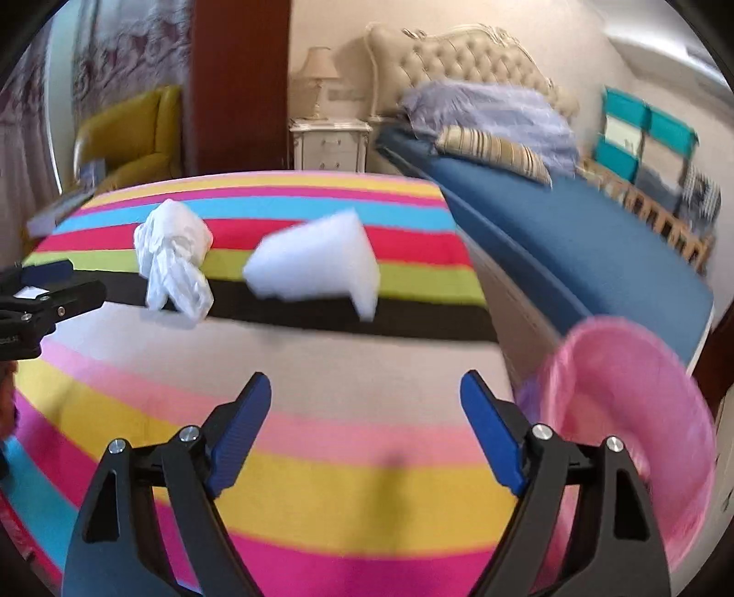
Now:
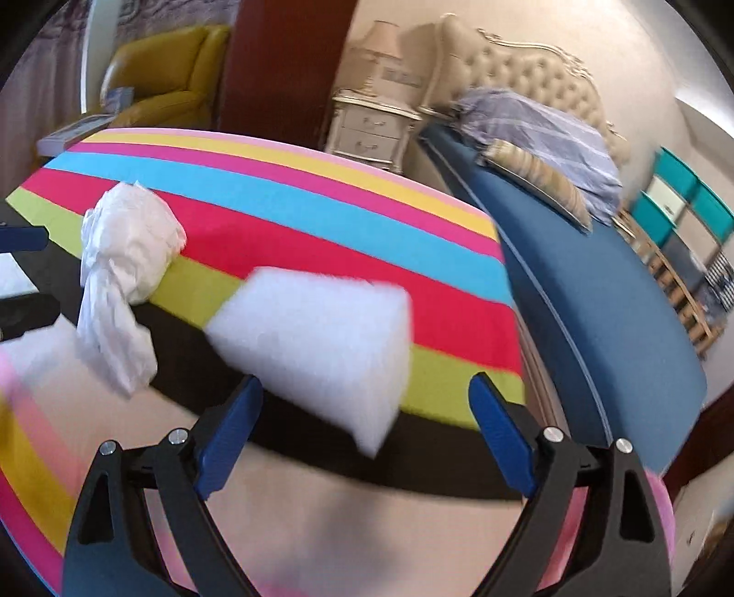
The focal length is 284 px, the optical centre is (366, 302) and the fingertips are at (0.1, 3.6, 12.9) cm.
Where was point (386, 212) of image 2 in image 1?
[350, 196]
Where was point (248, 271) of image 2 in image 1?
[258, 242]
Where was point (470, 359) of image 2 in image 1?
[425, 262]
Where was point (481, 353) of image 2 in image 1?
[433, 258]
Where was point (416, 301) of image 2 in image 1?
[378, 239]
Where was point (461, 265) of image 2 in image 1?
[412, 215]
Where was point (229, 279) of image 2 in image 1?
[247, 252]
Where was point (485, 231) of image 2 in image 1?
[431, 192]
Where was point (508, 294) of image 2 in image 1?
[453, 226]
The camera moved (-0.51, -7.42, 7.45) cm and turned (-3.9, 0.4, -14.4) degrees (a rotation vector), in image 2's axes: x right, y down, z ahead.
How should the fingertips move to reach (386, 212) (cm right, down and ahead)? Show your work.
Same point in image 1: (350, 196)
Lens distortion: too large to triangulate
Depth ≈ 26.4 cm
Right of the camera ≈ 2.0 cm
Down from the camera ≈ -8.6 cm
Offset = (right, down, depth) − fingertips = (2.0, -8.6, 26.4) − (0.1, 3.6, 12.9) = (1.9, -12.2, 13.5) cm
Between the fingers? no
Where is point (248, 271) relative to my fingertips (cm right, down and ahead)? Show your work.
Same point in image 1: (258, 242)
Lens distortion: too large to triangulate
Depth ≈ 17.5 cm
Right of the camera ≈ -7.8 cm
Down from the camera ≈ -2.0 cm
Offset = (right, down, depth) − fingertips = (-7.8, -2.0, 17.5) − (0.1, 3.6, 12.9) = (-7.9, -5.6, 4.6) cm
Between the fingers? no
